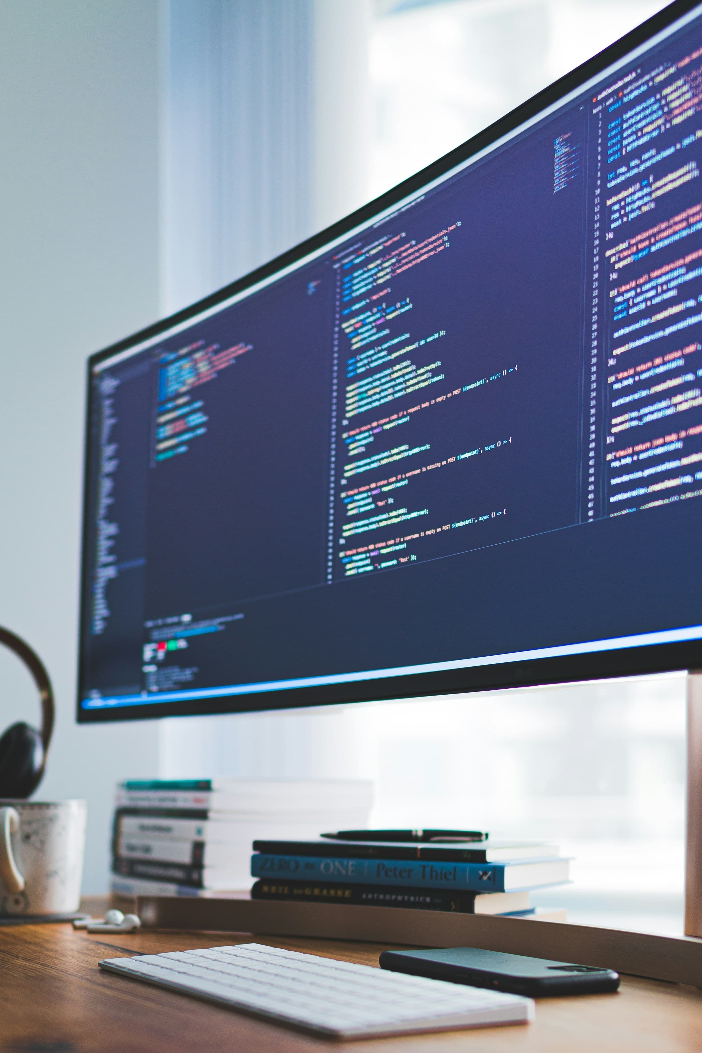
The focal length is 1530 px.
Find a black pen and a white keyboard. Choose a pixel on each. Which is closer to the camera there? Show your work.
Black pen: pixel (407, 836), depth ≈ 121.1 cm
White keyboard: pixel (324, 991), depth ≈ 91.8 cm
Comparison: 91.8 < 121.1
Closer: white keyboard
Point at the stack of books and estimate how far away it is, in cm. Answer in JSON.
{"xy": [410, 873], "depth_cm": 117.6}
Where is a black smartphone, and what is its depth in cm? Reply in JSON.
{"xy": [502, 972], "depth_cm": 96.5}
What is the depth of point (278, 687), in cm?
136.8
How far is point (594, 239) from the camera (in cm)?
111.6
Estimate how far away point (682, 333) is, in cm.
103.8
